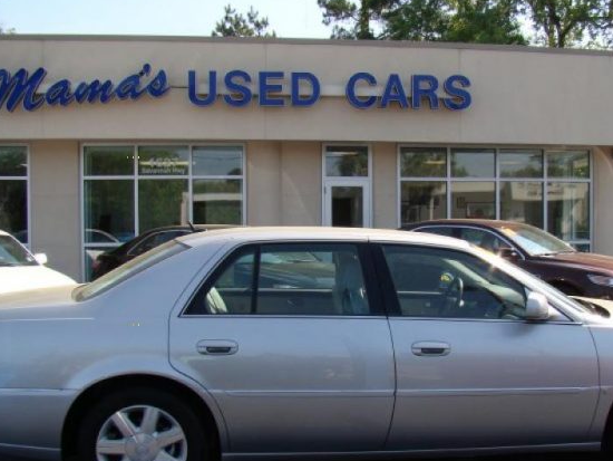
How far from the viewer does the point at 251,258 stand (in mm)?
4484

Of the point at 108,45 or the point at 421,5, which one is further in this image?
the point at 421,5

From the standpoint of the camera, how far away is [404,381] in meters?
4.20

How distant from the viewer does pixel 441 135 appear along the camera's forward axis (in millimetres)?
16167

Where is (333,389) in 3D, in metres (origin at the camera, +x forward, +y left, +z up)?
(4.18, -0.15, -0.88)

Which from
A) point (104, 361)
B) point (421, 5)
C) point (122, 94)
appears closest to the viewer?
point (104, 361)

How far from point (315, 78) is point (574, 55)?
5.77m

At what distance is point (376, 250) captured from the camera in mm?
4526

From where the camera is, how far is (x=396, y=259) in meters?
4.54

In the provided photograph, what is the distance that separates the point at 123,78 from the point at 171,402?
12413mm

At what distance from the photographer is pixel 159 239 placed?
1260 cm

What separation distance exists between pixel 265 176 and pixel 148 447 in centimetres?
1253

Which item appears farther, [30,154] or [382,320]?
[30,154]

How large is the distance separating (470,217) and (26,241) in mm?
9647

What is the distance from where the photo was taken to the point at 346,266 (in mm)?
4501

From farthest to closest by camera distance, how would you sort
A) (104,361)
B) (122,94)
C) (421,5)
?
(421,5) > (122,94) > (104,361)

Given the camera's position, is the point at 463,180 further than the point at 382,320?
Yes

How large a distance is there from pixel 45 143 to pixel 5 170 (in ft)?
3.51

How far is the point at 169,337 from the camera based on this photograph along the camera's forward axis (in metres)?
4.22

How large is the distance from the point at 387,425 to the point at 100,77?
42.6 ft

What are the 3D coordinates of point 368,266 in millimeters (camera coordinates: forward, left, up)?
(4477, -367, -212)

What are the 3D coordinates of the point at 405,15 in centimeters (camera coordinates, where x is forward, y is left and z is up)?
(3268, -422, 916)

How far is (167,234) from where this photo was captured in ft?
41.1
